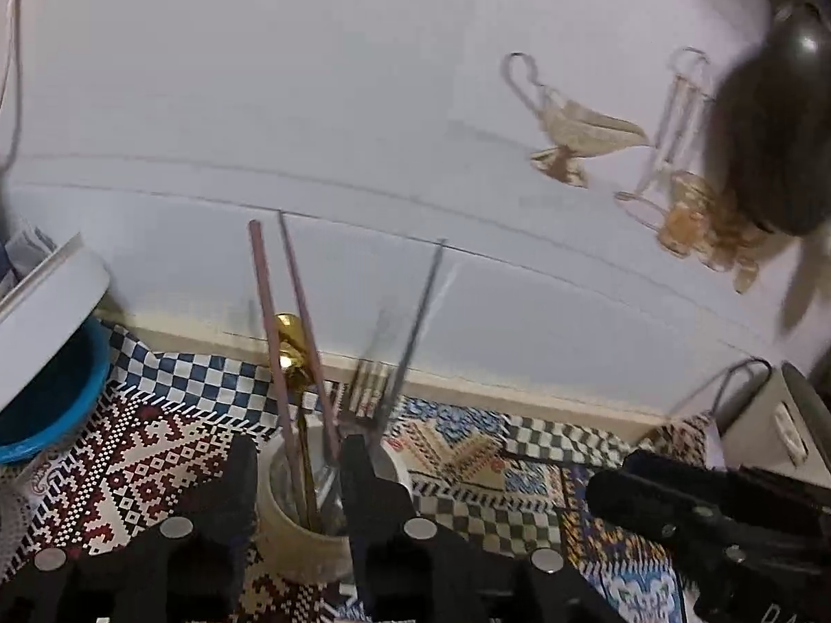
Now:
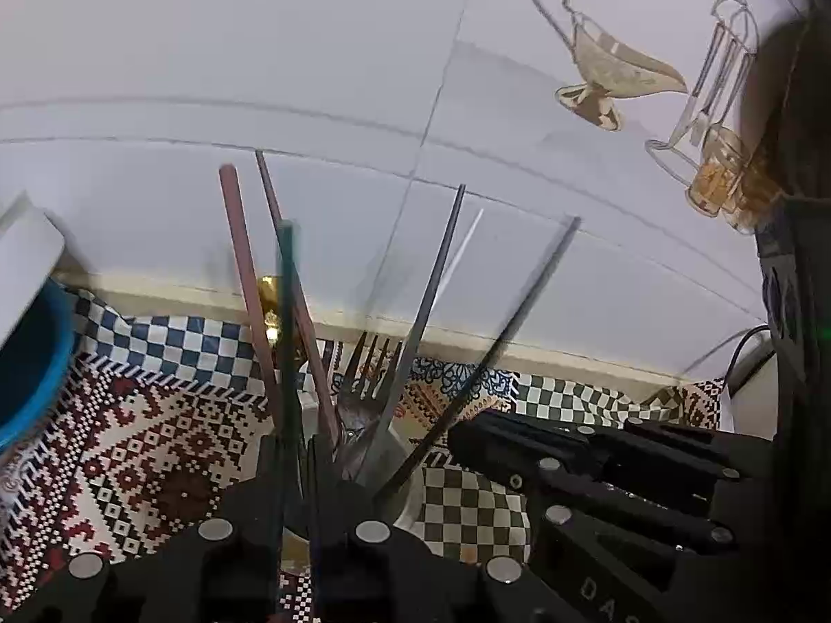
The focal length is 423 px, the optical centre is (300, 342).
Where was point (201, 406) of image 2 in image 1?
[218, 434]
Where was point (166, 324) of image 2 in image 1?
[191, 360]
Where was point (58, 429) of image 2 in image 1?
[86, 444]
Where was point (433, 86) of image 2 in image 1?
[422, 158]
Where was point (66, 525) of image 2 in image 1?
[88, 527]
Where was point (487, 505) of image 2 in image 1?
[477, 530]
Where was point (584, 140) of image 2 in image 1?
[556, 197]
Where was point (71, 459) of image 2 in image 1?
[97, 471]
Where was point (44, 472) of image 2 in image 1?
[70, 480]
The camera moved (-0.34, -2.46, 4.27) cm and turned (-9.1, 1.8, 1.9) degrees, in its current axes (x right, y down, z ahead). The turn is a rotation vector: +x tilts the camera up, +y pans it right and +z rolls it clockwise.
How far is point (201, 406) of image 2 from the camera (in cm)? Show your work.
In image 1: (218, 434)
Lens distortion: small
Without the rotation = (218, 434) rotated by (9.1, -1.8, -1.9) degrees = (208, 369)
Parallax in y = 369 - 406 = -37 px
Pixels from centre = 369 - 342 = 27 px
Depth = (focal length * move down - pixels from centre * move ahead) / parallax = (423 * (-2.46) - 27 * 4.27) / (-37) = (-1040.58 - 115.29) / (-37) = -1155.87 / (-37) = 31.2 cm
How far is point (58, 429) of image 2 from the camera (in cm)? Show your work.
In image 1: (86, 444)
Lens distortion: too large to triangulate
Depth ~ 28.0 cm
